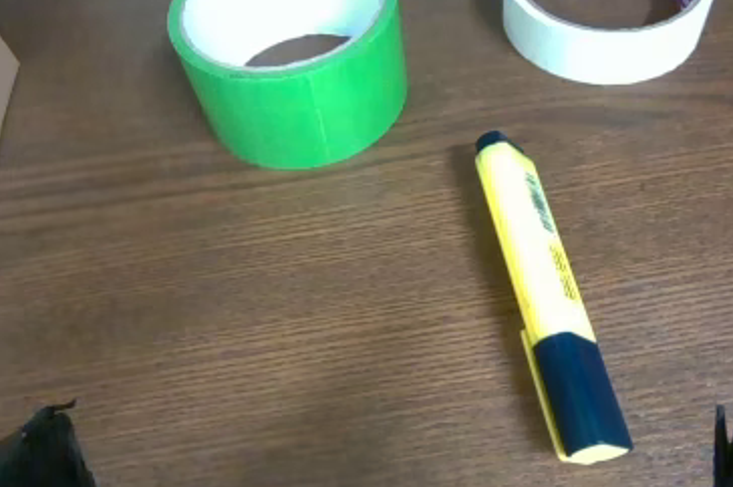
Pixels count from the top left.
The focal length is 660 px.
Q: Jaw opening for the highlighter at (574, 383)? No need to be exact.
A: 2 cm
